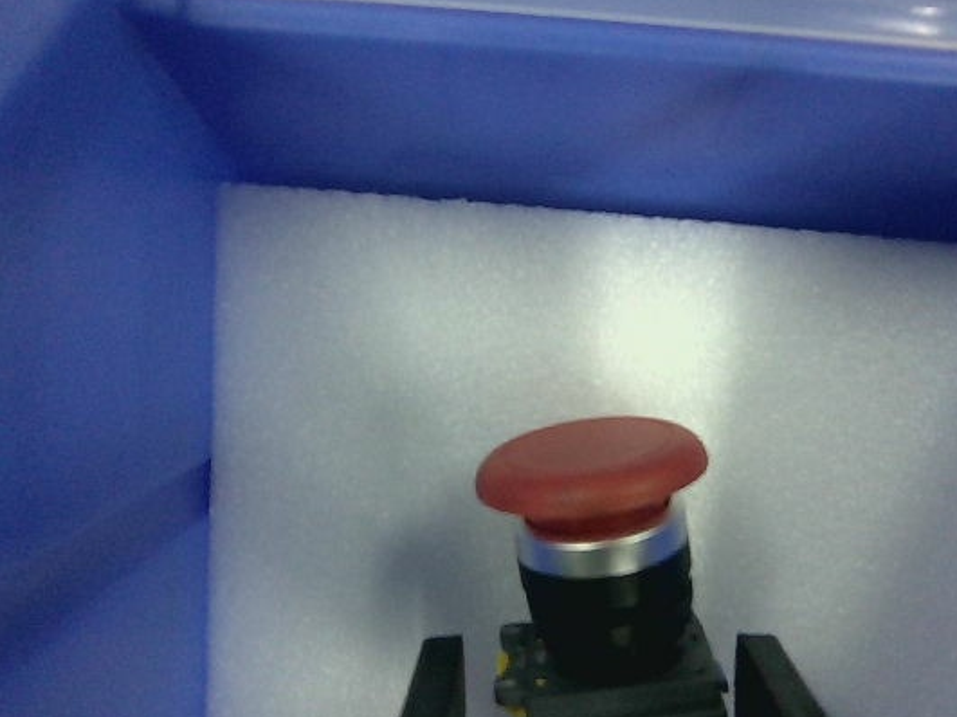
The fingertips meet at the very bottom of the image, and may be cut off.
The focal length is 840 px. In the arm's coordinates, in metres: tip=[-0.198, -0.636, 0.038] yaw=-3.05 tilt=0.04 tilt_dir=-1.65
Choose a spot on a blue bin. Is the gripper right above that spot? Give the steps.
Blue bin: pixel (119, 89)
Spot straight below the gripper: (598, 683)
Offset right in the picture ≈ -0.067 m
Offset up in the picture ≈ 0.103 m
Picture right, in the arm's axes = (cos(yaw), sin(yaw)) = (cos(-3.05), sin(-3.05)) = (-0.996, -0.091)
Picture up, in the arm's axes = (-sin(yaw), cos(yaw)) = (0.091, -0.996)
Move = offset right * picture right + offset up * picture up = -0.067 * (-0.996, -0.091) + 0.103 * (0.091, -0.996) = (0.076, -0.096) m
Goal = tip + move = (-0.198, -0.636) + (0.076, -0.096) = (-0.122, -0.732) m
Length of the move = sqrt(0.076^2 + (-0.096)^2) = 0.122 m
Lined up (within 0.02 m)? 0.122 >= 0.02, so no
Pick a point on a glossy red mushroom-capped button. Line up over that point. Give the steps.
Glossy red mushroom-capped button: pixel (592, 480)
Spot straight below the gripper: (598, 683)
Offset right in the picture ≈ -0.002 m
Offset up in the picture ≈ 0.044 m
Picture right, in the arm's axes = (cos(yaw), sin(yaw)) = (cos(-3.05), sin(-3.05)) = (-0.996, -0.091)
Picture up, in the arm's axes = (-sin(yaw), cos(yaw)) = (0.091, -0.996)
Move = offset right * picture right + offset up * picture up = -0.002 * (-0.996, -0.091) + 0.044 * (0.091, -0.996) = (0.006, -0.044) m
Goal = tip + move = (-0.198, -0.636) + (0.006, -0.044) = (-0.192, -0.680) m
Length of the move = sqrt(0.006^2 + (-0.044)^2) = 0.044 m
Lined up already (within 0.02 m)? 0.044 >= 0.02, so no
